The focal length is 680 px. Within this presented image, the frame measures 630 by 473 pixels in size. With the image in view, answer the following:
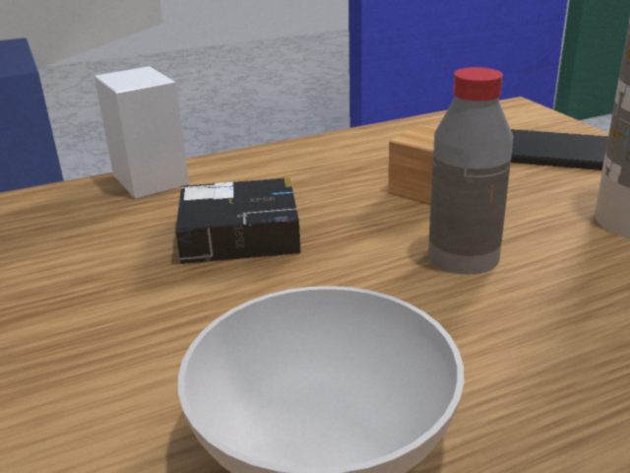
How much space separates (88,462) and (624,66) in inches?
16.69

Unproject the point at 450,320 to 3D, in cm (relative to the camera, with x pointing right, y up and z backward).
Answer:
(8.5, -5.3, -42.5)

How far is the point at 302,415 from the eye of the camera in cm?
35.2

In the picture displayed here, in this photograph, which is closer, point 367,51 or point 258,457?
point 258,457

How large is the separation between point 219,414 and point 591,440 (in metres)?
0.184

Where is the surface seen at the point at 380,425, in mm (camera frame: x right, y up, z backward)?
(33, -95, -343)

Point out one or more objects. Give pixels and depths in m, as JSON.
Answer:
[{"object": "box", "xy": [237, 221], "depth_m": 0.491}, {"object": "bottle", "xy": [471, 175], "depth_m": 0.435}, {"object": "bowl", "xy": [321, 383], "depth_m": 0.371}]

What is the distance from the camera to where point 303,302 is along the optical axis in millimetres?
381

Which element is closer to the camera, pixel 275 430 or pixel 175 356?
pixel 275 430

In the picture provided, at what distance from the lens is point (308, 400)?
1.185ft

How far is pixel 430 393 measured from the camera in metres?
0.339

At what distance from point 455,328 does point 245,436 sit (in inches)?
5.92

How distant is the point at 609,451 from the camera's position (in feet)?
1.071

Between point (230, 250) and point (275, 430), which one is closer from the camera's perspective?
point (275, 430)

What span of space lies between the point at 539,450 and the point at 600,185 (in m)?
0.267

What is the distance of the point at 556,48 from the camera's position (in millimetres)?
2494

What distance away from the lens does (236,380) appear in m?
0.359

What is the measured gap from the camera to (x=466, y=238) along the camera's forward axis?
1.500 feet
